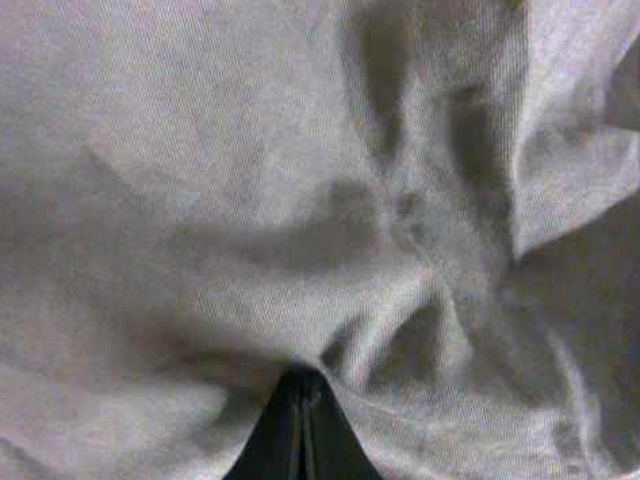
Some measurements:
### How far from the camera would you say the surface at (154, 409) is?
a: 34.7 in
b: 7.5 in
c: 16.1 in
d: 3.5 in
d

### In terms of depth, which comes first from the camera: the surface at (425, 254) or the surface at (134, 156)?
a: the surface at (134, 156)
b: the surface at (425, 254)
a

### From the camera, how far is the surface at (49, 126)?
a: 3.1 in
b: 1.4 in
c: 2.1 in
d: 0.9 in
a

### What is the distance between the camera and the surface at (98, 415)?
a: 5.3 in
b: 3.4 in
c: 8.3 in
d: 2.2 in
b

